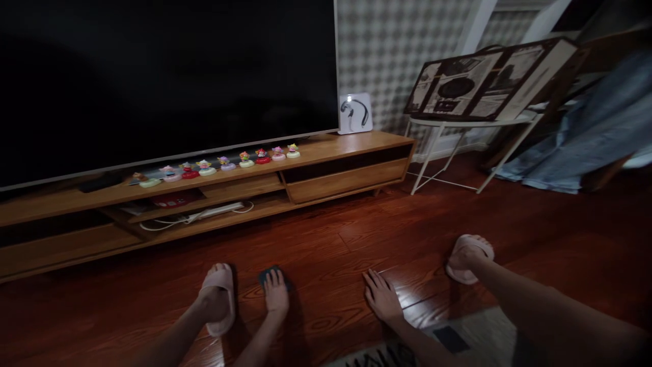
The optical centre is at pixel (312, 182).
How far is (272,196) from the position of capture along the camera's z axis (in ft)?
2.810

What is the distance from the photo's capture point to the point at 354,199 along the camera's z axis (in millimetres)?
984

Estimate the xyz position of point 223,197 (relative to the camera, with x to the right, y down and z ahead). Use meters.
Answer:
(-0.367, 0.082, 0.663)

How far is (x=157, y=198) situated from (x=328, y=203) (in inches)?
30.78

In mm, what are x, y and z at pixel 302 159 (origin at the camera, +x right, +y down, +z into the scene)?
(-39, -121, 634)

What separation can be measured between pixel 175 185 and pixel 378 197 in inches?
38.58

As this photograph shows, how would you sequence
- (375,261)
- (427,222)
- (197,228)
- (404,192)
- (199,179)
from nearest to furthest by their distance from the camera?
(199,179), (375,261), (197,228), (427,222), (404,192)

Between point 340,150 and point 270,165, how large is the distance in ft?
1.012

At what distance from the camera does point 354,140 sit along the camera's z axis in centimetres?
81.0

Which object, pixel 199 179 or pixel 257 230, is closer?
pixel 199 179

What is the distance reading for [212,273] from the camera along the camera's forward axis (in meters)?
0.614

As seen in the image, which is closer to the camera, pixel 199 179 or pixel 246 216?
pixel 199 179

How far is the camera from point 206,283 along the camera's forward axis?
568mm

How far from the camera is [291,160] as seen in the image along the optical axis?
624 mm

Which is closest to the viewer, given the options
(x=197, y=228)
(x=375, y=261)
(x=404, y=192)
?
(x=375, y=261)

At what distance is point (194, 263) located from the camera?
702 mm

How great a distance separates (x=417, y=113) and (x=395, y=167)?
38.1 cm

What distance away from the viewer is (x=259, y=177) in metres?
0.631

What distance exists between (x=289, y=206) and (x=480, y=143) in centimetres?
183.5

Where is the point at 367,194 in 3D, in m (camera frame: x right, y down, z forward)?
(0.340, 0.099, 0.976)

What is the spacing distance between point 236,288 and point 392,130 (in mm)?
1383

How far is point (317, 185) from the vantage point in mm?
697

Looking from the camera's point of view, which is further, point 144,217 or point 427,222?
point 427,222
